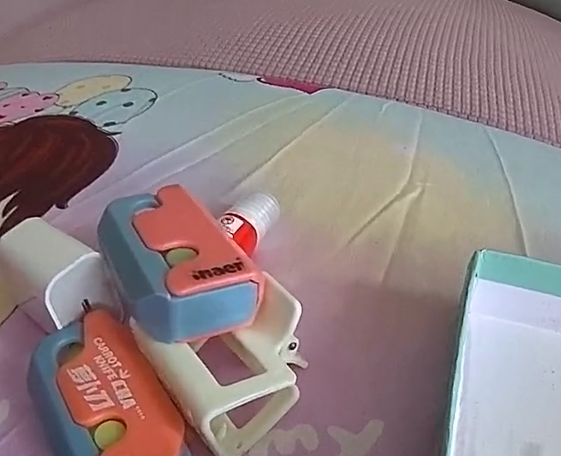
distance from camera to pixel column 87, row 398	14.9 cm
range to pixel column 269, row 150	28.9 cm
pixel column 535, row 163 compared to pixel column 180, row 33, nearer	Pixel column 535, row 163
